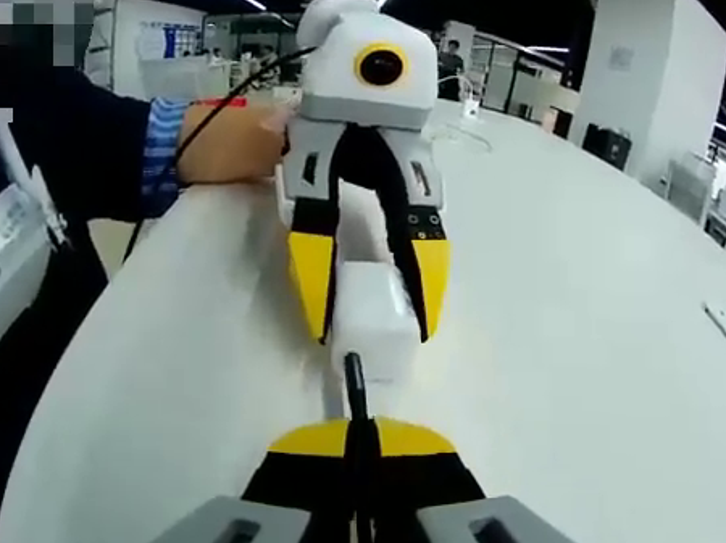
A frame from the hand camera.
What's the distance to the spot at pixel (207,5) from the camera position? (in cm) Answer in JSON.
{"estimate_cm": 415.0}
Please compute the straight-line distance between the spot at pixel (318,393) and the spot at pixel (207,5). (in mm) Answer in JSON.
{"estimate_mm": 6780}
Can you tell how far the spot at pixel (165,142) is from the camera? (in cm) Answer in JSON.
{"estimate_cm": 27.0}
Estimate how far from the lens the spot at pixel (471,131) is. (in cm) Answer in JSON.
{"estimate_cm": 78.7}
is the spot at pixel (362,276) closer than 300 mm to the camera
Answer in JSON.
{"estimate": true}
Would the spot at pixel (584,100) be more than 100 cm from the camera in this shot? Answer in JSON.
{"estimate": true}
